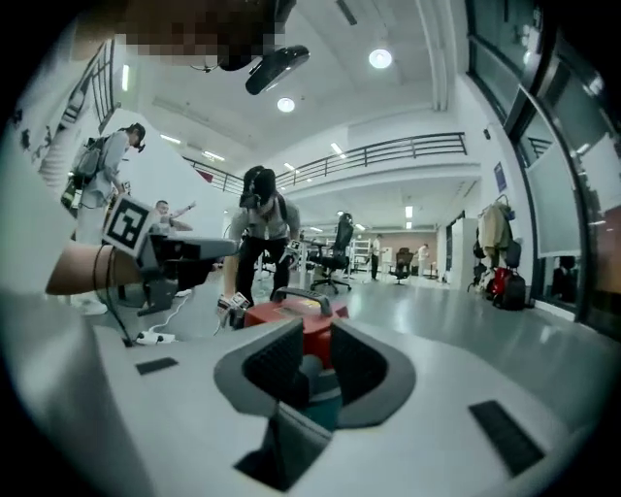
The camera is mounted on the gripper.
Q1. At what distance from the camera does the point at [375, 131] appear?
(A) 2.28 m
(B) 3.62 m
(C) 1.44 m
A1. B

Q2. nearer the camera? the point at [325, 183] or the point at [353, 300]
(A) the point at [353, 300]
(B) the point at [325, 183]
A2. A

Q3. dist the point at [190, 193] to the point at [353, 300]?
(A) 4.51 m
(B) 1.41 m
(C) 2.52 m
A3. A

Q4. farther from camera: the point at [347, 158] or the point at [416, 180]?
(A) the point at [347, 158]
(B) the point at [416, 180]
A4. A

